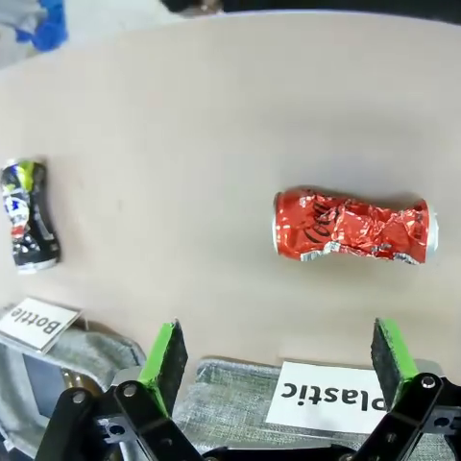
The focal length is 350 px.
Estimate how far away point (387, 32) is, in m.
0.256
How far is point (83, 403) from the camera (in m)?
0.089
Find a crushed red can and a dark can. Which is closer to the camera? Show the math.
Crushed red can: pixel (351, 226), depth: about 25.4 cm
Dark can: pixel (29, 214), depth: about 33.7 cm
Depths: 25.4 < 33.7
Closer to the camera: crushed red can
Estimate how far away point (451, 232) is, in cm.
27.2
